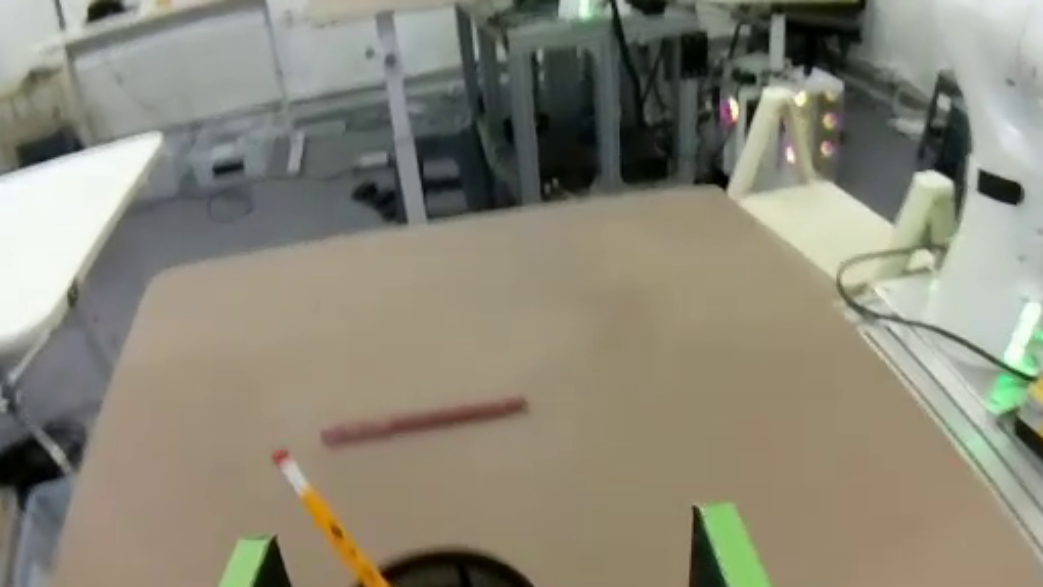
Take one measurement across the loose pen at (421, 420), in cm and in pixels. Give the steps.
Physical size ≈ 14.2 cm
Edges: (321, 439), (527, 402)
Size in the image = √((527 − 321)² + (439 − 402)²) = 209 px
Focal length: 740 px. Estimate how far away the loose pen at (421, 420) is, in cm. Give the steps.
Distance = focal length × physical size ÷ size in the image = 740 × 14.2 ÷ 209 = 50.3 cm
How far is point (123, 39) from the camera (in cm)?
297.8
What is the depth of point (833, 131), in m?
2.83
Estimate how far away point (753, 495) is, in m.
0.42
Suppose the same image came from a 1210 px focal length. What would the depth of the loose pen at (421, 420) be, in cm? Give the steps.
Distance = focal length × physical size ÷ size in the image = 1210 × 14.2 ÷ 209 = 82.2 cm
